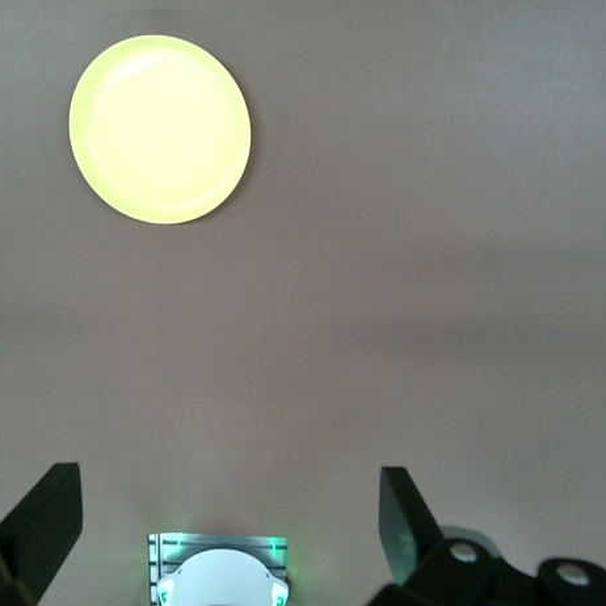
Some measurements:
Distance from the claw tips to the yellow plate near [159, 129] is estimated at 447 millimetres.
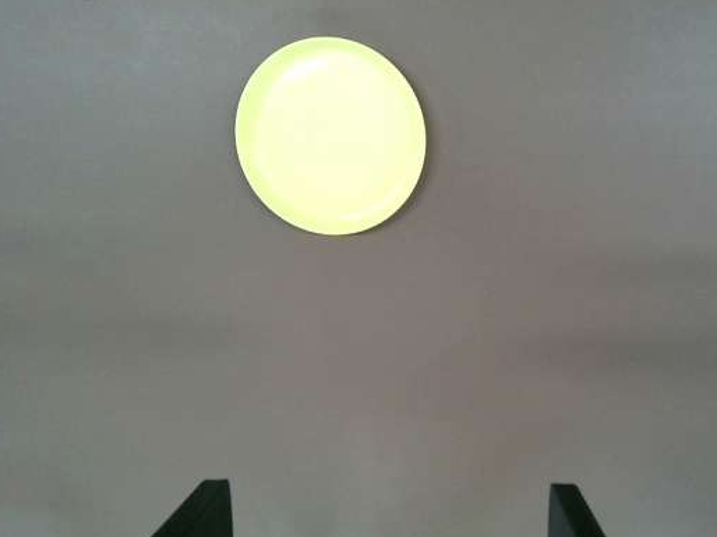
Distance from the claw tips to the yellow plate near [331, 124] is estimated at 446 millimetres.
